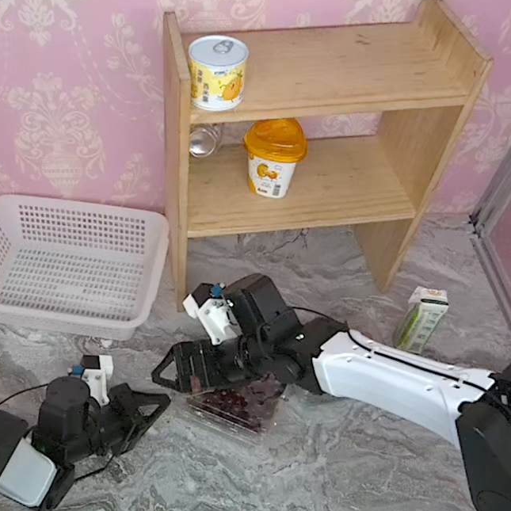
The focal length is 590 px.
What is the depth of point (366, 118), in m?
1.076
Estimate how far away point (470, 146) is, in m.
1.126
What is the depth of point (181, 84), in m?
0.719
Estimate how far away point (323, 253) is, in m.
1.176
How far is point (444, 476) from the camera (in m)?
0.889
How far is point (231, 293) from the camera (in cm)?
72.8
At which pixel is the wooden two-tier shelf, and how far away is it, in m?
(296, 130), 0.910 m
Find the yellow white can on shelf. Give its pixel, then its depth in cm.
(218, 78), 72.4 cm
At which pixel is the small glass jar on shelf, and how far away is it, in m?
(204, 138), 0.964 m
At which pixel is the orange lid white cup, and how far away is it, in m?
(273, 148), 0.894 m
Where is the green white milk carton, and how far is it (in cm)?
(427, 306), 92.6 cm
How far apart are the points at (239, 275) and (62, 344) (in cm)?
36.2
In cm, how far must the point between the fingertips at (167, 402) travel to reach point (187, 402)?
5.0
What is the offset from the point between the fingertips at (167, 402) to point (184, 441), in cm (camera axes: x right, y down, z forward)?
2.7, 6.6, 1.7
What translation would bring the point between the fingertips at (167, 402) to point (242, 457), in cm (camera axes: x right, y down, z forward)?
11.6, 8.6, 0.0
